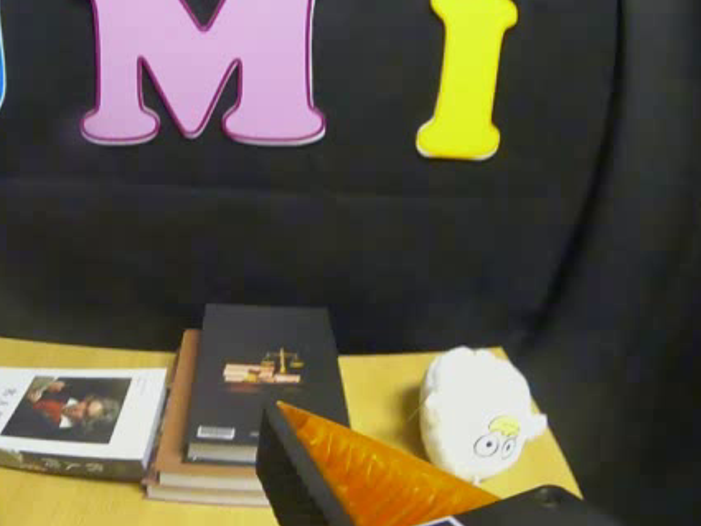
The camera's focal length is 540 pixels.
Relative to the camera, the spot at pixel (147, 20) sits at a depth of 64 centimeters.
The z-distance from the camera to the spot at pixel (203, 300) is 90 centimeters.
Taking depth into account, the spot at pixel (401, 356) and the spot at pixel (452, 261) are 24 centimeters apart.
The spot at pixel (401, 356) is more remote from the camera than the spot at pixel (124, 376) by 25 centimeters.
